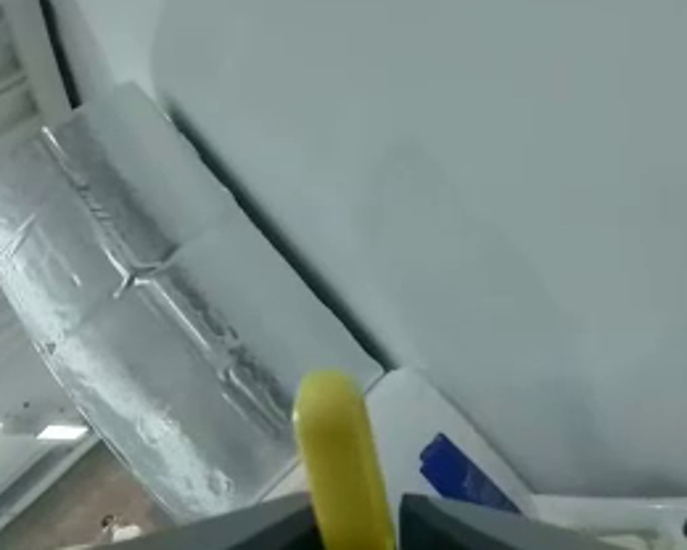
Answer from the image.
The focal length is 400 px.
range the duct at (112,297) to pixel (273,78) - 36.3 cm
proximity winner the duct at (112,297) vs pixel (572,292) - pixel (572,292)
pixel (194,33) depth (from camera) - 49.3 cm
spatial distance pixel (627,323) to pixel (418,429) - 31.2 cm
